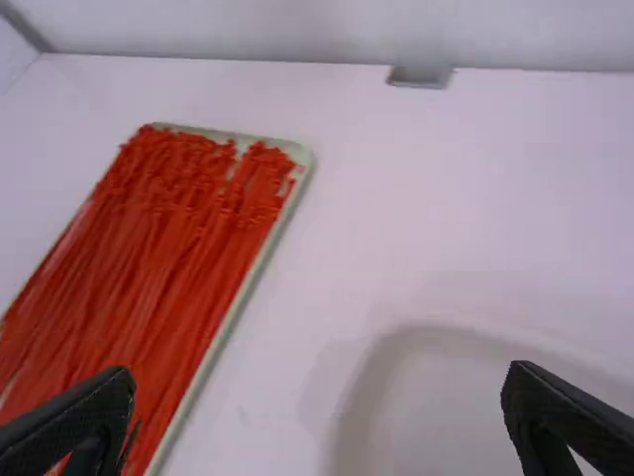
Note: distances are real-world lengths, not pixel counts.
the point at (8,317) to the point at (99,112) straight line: 31 cm
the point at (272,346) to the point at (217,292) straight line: 7 cm
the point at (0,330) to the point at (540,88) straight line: 58 cm
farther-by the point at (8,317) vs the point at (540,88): 6 cm
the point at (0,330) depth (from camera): 40 cm
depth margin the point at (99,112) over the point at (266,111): 11 cm
